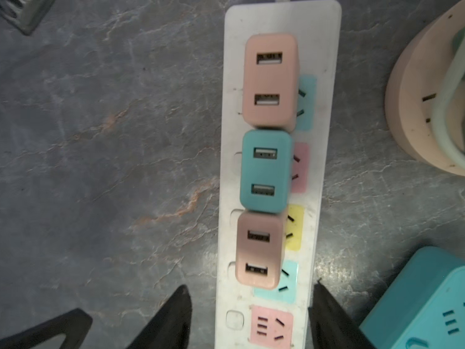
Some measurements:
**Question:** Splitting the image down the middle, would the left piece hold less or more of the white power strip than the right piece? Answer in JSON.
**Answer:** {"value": "less"}

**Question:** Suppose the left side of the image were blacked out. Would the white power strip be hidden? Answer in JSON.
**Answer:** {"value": "no"}

